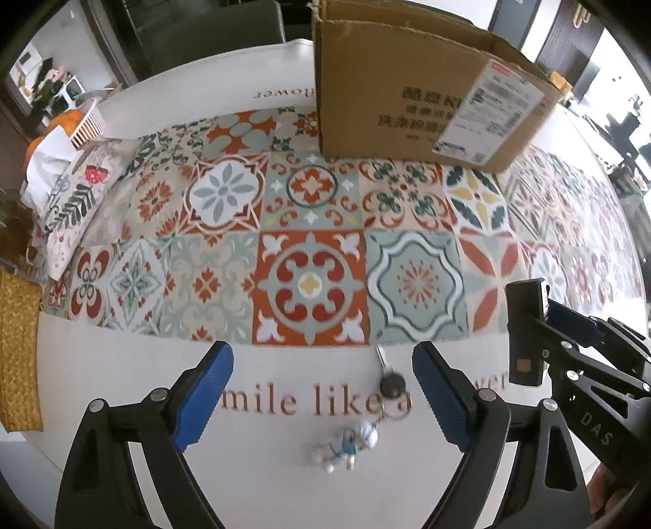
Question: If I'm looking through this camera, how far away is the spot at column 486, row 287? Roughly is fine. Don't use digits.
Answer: Two hundred two millimetres

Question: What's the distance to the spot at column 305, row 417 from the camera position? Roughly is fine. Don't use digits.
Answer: One hundred seventy-four millimetres

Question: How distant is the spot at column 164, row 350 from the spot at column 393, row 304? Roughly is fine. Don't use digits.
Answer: Two hundred seven millimetres

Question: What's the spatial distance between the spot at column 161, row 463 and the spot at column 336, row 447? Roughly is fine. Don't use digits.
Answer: One hundred forty-two millimetres

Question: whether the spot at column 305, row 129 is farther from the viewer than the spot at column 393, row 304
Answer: Yes

